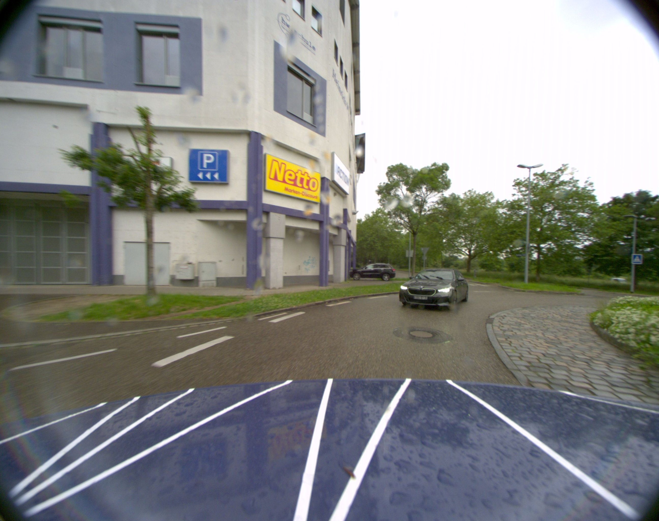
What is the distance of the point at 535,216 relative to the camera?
23.4m

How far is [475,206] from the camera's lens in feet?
117

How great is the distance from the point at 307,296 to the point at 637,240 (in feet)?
108

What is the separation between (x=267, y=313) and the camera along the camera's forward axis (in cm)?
745

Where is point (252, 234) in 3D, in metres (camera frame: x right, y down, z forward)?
(-3.85, -1.41, 11.38)

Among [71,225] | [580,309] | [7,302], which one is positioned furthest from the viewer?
[71,225]

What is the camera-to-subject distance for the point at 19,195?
35.4ft

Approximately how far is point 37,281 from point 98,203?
6.43m

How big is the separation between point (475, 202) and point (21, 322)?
42224 mm

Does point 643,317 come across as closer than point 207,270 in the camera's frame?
Yes

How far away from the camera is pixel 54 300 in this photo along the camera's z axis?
808 cm

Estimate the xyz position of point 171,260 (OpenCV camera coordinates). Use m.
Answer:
(-7.85, -0.14, 11.44)

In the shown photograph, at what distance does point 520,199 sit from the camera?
24719mm

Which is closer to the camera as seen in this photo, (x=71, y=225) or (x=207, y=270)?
(x=207, y=270)

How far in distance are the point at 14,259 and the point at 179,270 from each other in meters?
9.57

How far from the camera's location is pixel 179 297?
8629mm

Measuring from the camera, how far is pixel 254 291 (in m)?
11.6

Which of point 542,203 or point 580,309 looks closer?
point 580,309

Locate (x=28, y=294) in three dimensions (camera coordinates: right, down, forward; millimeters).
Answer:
(-11835, 1249, 9061)

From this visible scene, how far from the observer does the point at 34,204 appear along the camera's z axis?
40.3ft

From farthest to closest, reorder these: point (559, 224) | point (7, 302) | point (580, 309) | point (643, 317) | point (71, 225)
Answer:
point (559, 224) > point (71, 225) > point (580, 309) > point (7, 302) > point (643, 317)

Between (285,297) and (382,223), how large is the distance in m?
43.0

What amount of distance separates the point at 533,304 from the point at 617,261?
1079 inches
